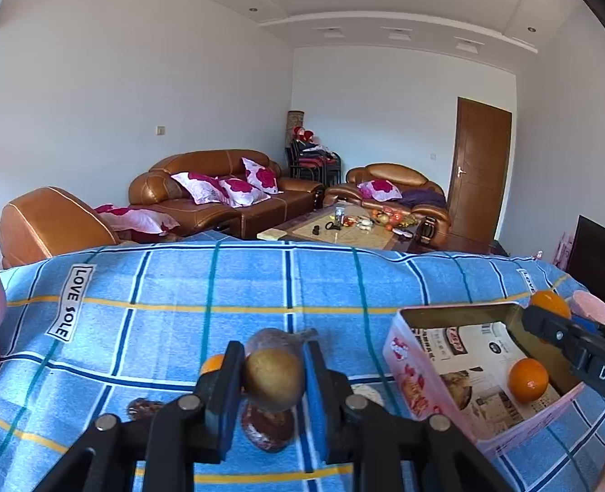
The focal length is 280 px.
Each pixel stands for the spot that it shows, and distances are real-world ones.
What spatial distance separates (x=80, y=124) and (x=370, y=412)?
2394 mm

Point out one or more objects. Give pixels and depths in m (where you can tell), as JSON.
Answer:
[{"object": "small orange", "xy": [211, 364]}, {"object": "brownish-green kiwi", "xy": [273, 381], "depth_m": 0.096}, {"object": "pink box", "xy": [413, 377], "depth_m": 0.185}]

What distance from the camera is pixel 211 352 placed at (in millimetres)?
214

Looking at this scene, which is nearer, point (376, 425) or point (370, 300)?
point (376, 425)

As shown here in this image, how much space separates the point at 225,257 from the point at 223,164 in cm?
265.9

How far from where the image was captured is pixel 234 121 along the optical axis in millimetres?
3086

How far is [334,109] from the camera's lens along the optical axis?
3.948 m

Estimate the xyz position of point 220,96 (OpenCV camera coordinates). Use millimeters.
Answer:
(-885, -1746, 2772)

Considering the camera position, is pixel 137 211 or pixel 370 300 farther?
pixel 137 211

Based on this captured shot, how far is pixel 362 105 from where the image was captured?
12.405 feet

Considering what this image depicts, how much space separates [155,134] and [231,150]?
3.043ft

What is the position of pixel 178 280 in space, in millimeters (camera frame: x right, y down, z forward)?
(-123, 33, 257)

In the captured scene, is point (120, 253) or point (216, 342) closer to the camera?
point (216, 342)

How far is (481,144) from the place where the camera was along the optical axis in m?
3.272

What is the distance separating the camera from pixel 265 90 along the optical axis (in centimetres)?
347.0

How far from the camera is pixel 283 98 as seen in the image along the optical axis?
12.823ft

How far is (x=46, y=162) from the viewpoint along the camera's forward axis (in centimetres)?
128.2

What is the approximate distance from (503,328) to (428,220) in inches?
113.91
